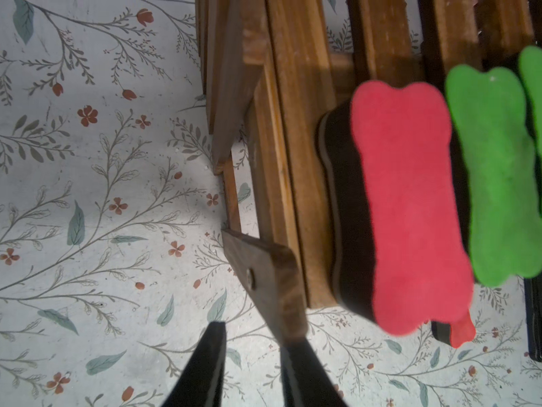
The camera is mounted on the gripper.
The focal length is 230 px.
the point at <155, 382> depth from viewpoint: 191 millimetres
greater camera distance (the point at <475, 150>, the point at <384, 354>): the point at <384, 354>
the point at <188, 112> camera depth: 215 millimetres
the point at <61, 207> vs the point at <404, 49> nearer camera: the point at <404, 49>
